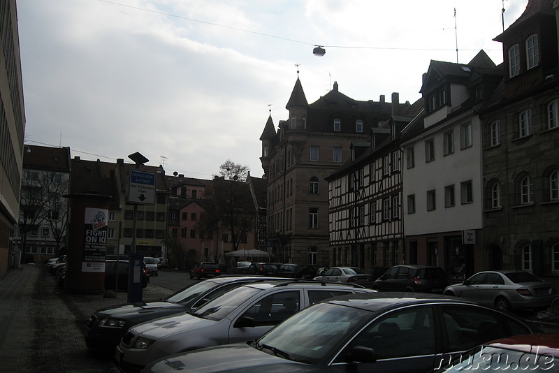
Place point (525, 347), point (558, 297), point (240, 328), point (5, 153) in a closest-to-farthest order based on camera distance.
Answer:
point (525, 347), point (240, 328), point (558, 297), point (5, 153)

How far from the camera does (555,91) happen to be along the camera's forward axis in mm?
23062

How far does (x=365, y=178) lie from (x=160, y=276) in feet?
62.3

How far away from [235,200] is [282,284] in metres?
61.7

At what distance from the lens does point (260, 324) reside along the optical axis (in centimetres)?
750

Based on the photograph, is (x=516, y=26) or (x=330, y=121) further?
(x=330, y=121)

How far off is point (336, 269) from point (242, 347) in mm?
27042

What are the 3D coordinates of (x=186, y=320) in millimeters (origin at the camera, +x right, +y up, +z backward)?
(-1281, -1861, -7742)

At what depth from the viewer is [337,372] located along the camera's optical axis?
4.75 m

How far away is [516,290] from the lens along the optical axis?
1828cm

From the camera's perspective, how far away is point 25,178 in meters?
79.6

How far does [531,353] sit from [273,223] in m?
73.2

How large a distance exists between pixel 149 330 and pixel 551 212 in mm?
20181

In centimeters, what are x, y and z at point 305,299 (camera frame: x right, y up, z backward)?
(37, -159, -787)

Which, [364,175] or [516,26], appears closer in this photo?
[516,26]

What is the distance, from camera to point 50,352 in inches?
404

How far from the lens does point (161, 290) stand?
92.7ft

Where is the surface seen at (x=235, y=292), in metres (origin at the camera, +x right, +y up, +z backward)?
(-0.66, -1.61, -8.51)

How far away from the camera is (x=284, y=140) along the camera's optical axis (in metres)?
70.1

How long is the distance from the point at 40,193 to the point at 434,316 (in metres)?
71.5

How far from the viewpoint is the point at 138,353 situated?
718cm

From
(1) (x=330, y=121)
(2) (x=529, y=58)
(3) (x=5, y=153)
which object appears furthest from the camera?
(1) (x=330, y=121)
